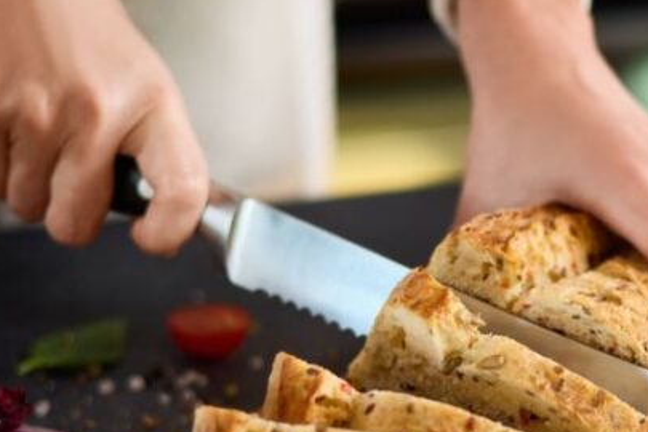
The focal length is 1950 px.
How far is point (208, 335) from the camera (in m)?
0.818
